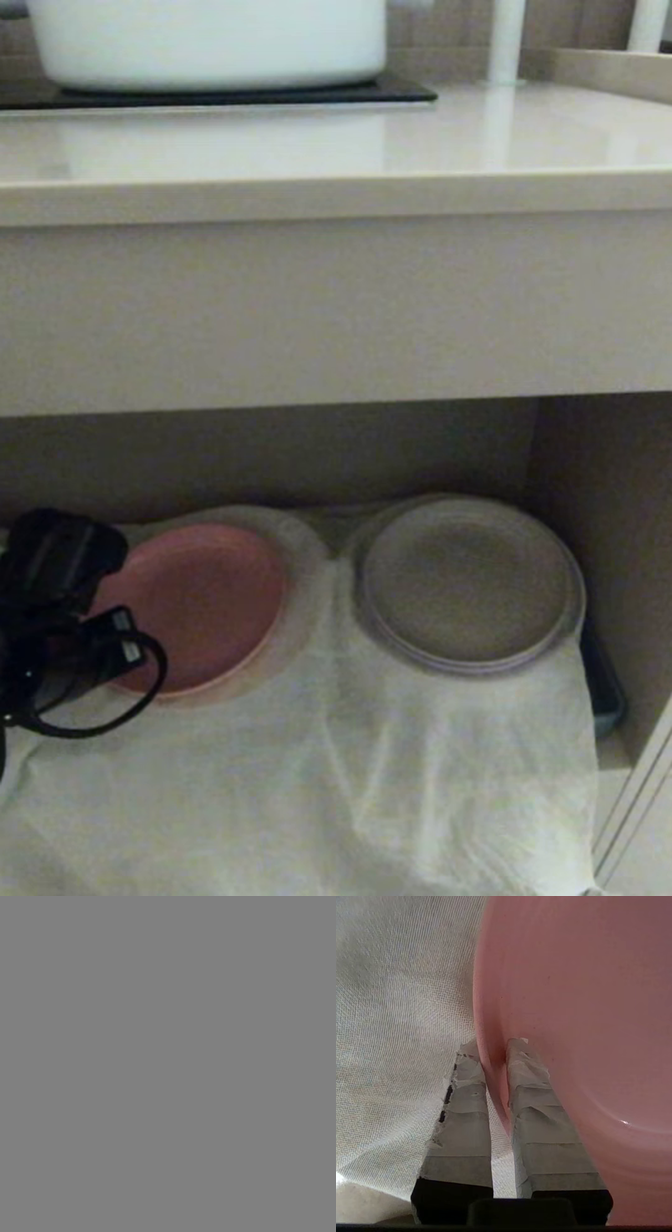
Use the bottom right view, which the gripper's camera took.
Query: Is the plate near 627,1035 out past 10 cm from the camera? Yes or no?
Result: Yes
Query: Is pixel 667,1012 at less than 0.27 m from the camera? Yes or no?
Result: Yes
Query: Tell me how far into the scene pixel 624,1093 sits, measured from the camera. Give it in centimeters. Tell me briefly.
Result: The distance between the lens and pixel 624,1093 is 19.1 cm.
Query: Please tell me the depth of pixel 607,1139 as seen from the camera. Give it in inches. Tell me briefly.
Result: Pixel 607,1139 appears at a camera distance of 7.5 in.
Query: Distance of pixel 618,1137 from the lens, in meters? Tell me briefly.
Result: The camera is separated from pixel 618,1137 by 0.193 m.
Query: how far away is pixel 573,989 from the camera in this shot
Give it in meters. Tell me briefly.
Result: From where the picture was taken, pixel 573,989 is about 0.168 m away.
